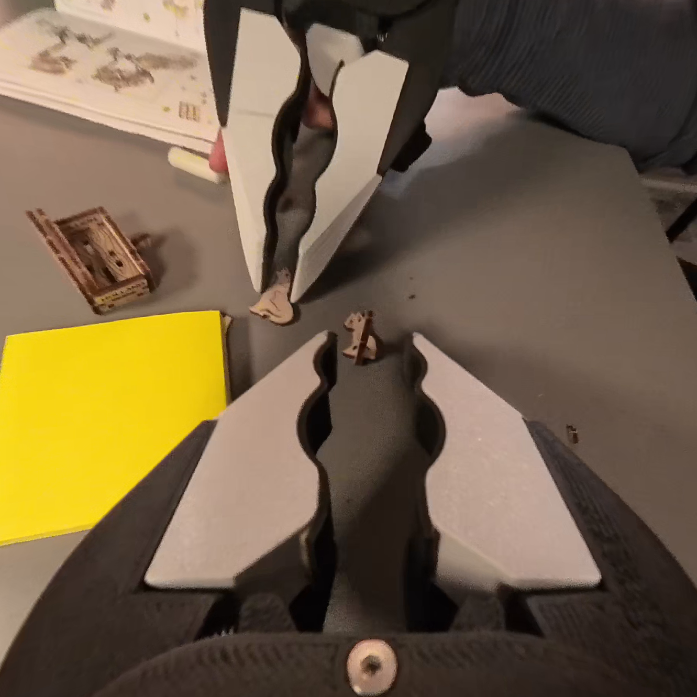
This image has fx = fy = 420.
> Report the depth value at the grey table at [499, 258]. Use centimeters.
~22.3 cm
> In this image, which is closer: the surface at [432, 574] or the surface at [667, 431]?
the surface at [432, 574]
> Please verify whether the lens is less than 60 cm from the surface at [586, 69]. Return a boolean.
true
> How far is it from the grey table at [499, 258] over to the surface at [432, 574] (centimeters)?
~18.7 cm
> Could you check if the surface at [218, 361] is closer to the camera than 7 cm? Return a boolean.
false
> Say the depth of the surface at [266, 523]. Use centimeters.
~7.1 cm
> Looking at this photo, what's the depth of the surface at [189, 317] (centimeters)?
~17.7 cm
